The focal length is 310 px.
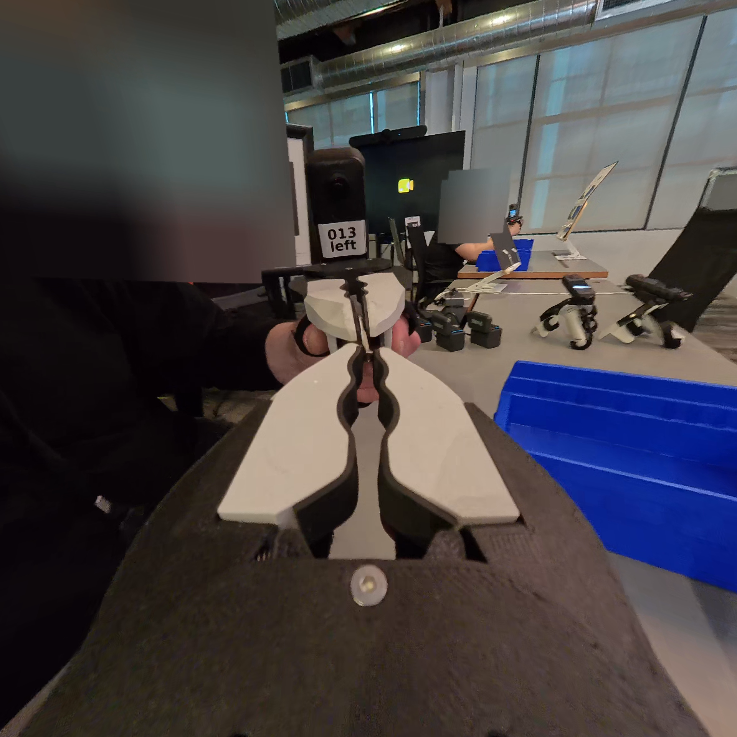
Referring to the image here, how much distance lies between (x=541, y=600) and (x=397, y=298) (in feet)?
0.497

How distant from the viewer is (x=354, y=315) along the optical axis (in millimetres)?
158

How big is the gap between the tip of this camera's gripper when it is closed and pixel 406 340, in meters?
0.110

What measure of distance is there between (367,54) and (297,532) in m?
5.259

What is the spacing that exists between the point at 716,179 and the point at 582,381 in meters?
1.606

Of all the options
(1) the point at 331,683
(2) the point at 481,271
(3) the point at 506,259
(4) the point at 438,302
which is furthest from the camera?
(2) the point at 481,271

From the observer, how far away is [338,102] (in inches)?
184.99

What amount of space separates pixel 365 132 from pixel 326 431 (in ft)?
19.273

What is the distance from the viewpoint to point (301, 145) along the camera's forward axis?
0.684 metres

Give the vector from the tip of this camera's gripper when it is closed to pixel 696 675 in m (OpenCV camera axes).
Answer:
(0.225, 0.218, 0.067)

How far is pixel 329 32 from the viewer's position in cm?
381.7

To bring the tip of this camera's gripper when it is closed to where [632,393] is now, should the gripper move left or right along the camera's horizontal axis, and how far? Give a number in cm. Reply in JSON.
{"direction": "right", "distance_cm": 34.1}

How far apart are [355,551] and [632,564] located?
0.254 m

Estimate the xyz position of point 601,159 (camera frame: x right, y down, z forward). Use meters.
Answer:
(2.938, -2.638, 3.896)

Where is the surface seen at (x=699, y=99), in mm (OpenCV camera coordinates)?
(3669, -2975, 3426)

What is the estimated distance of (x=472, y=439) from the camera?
83mm

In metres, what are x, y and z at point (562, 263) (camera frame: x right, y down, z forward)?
(1.184, -0.640, 1.891)

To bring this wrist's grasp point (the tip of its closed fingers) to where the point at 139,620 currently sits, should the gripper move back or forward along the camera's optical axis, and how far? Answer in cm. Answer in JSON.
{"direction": "back", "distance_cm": 9.6}

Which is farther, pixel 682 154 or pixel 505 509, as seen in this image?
pixel 682 154

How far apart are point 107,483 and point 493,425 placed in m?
0.326

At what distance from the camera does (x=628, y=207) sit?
3.986 meters

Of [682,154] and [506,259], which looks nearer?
[506,259]

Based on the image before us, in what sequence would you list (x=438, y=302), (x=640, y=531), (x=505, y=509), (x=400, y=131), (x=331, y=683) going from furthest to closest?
(x=400, y=131)
(x=438, y=302)
(x=640, y=531)
(x=505, y=509)
(x=331, y=683)

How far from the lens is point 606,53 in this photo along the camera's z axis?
353.3 cm

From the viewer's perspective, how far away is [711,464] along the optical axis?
0.383m

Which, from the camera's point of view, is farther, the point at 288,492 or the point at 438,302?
the point at 438,302

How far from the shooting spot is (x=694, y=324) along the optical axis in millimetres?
889
